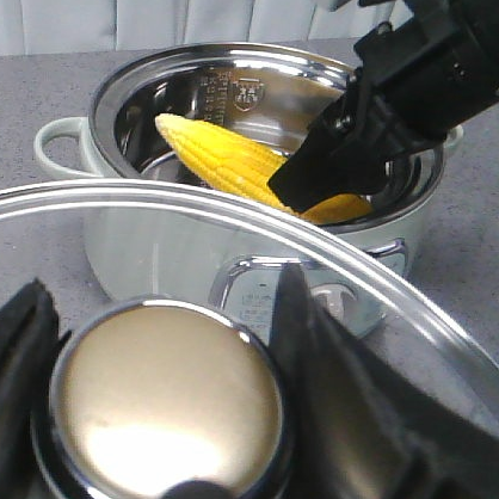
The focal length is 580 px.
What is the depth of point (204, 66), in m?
0.477
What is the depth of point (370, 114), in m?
0.303
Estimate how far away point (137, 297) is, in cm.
10.9
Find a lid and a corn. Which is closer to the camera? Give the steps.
Lid: pixel (166, 398), depth ≈ 9.4 cm
Corn: pixel (235, 164), depth ≈ 42.4 cm
Depths: 9.4 < 42.4
Closer to the camera: lid
